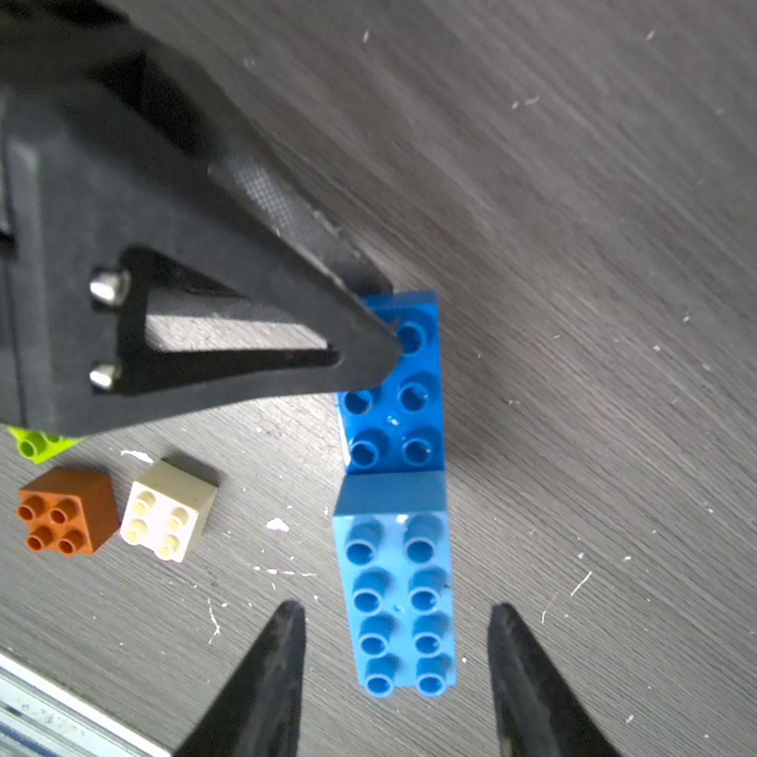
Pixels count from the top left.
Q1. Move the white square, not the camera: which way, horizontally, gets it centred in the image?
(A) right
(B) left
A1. (A)

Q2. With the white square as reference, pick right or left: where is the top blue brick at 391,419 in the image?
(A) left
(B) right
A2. (B)

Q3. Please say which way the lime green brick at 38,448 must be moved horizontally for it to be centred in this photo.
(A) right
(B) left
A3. (A)

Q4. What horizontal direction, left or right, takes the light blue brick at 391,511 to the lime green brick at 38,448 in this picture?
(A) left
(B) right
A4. (A)

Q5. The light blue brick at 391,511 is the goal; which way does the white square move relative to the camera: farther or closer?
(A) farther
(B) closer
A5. (B)

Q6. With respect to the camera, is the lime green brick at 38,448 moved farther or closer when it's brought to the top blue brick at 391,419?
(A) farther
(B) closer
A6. (B)

